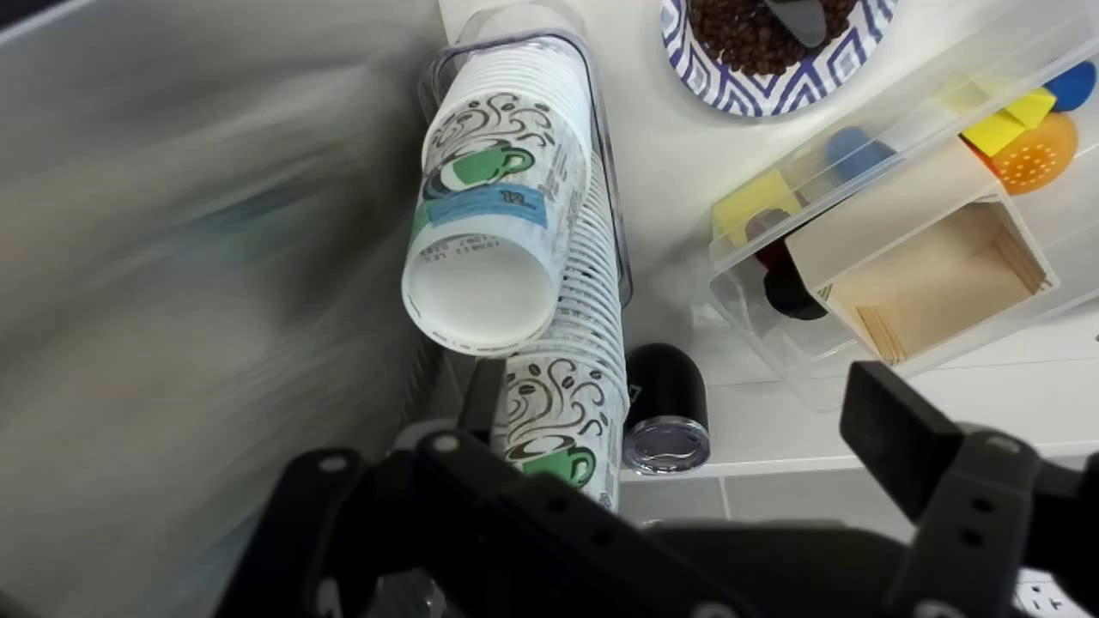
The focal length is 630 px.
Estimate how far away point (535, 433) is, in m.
0.294
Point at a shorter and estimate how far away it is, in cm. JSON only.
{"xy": [503, 201], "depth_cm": 24.0}
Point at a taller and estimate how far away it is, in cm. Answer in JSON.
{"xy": [561, 407], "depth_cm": 30.3}
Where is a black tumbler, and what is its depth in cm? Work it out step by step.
Position in the image: (666, 395)
Opposite edges: (666, 344), (666, 474)
Apparent span = 474 − 344 = 130 px
Real span ≈ 12.7 cm
Depth = focal length × real span / apparent span = 630 × 12.7 / 130 = 61.5 cm
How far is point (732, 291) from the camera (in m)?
0.495
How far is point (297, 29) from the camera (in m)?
0.282
